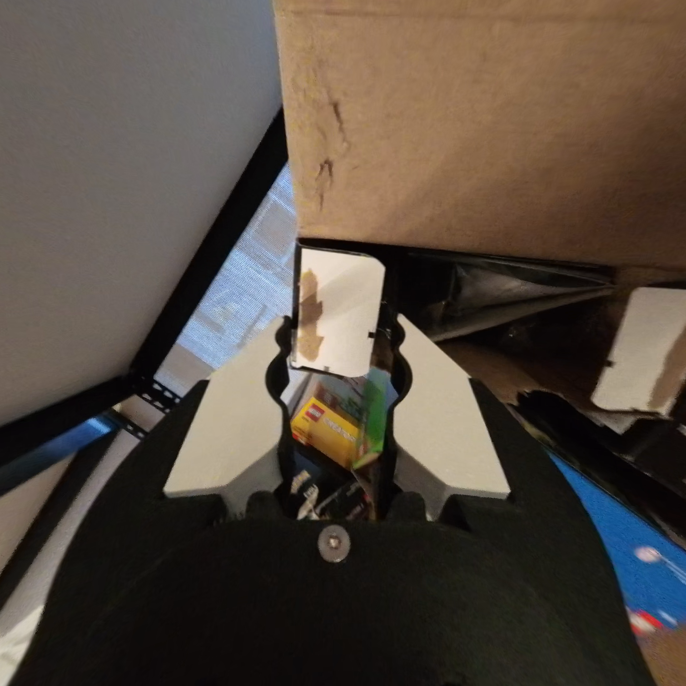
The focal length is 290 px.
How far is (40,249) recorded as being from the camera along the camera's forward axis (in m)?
0.303

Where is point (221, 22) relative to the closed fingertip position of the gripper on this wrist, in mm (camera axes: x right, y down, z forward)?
(-131, -334, 160)

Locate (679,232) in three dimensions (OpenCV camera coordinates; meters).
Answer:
(0.127, -0.042, 0.109)

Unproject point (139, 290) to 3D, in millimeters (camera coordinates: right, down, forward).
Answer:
(-355, -92, 502)

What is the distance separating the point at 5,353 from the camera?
0.354 meters

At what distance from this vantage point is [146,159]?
0.343 m

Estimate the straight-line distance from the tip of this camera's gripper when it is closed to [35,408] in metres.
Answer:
0.609

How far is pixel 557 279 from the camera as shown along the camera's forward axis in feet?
0.620

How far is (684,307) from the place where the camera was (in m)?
0.122

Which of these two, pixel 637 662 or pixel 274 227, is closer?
pixel 637 662

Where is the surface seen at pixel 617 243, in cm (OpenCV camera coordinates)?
(11.0, -4.0, 11.5)

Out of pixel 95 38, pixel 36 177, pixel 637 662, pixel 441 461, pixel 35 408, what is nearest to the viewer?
pixel 637 662

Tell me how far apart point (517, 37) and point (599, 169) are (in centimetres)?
5.1

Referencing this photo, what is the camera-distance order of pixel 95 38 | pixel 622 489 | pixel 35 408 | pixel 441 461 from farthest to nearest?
pixel 35 408 > pixel 95 38 > pixel 622 489 > pixel 441 461

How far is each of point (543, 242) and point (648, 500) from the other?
7.45 inches

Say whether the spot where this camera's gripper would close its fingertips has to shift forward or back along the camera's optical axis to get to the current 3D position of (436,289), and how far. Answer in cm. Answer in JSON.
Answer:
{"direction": "forward", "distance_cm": 3.9}

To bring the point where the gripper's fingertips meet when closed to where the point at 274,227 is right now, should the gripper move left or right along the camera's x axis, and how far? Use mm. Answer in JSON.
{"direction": "left", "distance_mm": 139}

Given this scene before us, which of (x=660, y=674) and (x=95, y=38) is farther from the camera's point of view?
(x=95, y=38)

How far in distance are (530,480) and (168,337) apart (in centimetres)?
72.0

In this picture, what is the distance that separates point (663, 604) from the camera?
18.7 centimetres

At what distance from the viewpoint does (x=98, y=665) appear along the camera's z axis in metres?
0.038

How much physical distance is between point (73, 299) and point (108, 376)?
0.278m

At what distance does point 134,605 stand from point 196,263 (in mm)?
642

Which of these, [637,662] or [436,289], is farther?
[436,289]

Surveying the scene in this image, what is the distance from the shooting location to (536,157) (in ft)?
0.320

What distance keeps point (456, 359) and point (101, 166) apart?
39.5 cm

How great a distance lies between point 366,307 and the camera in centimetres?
13.6
